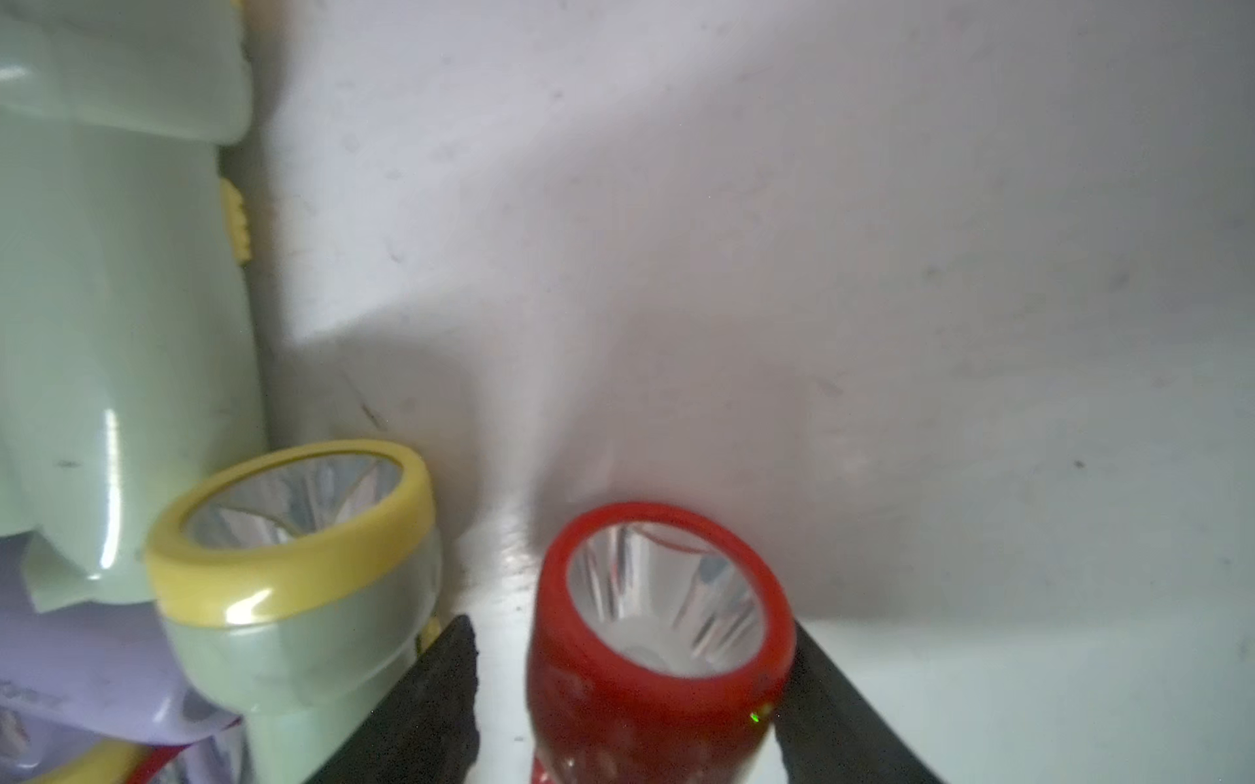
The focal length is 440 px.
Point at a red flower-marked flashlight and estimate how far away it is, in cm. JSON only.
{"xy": [669, 692], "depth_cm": 6.1}
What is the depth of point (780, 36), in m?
0.075
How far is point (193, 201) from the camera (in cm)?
7.9
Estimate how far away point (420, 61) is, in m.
0.083
